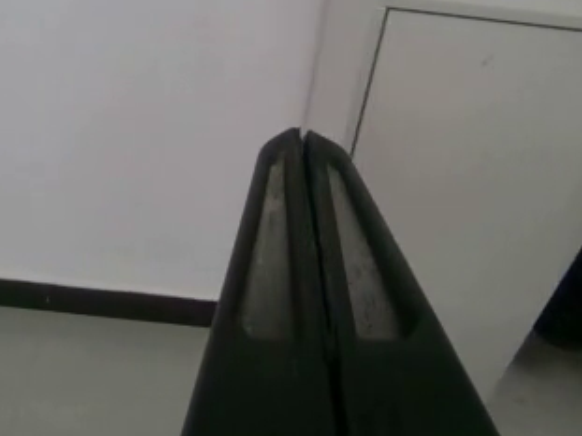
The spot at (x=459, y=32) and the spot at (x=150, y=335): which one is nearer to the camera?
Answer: the spot at (x=459, y=32)
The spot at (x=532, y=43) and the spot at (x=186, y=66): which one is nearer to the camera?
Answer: the spot at (x=532, y=43)
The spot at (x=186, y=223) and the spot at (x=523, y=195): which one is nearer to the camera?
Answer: the spot at (x=523, y=195)
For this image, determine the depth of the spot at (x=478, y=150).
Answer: 515 mm
